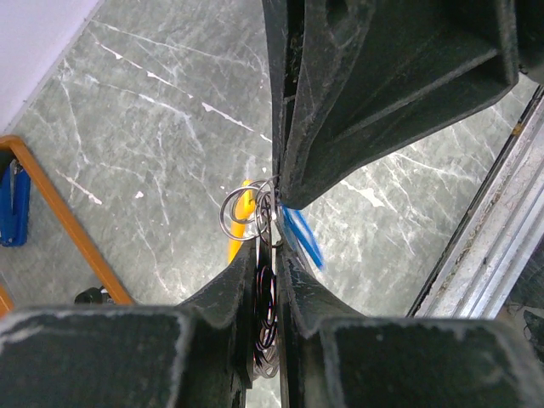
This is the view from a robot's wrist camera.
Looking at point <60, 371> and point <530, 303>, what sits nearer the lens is point <60, 371>.
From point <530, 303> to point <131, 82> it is 0.692 m.
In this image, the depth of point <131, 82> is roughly 0.565 m.
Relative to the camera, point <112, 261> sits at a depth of 0.518 m.
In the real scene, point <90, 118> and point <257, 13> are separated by 0.336 m, point to point.
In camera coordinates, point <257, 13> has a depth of 0.558 m.
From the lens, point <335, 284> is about 0.476 m away.
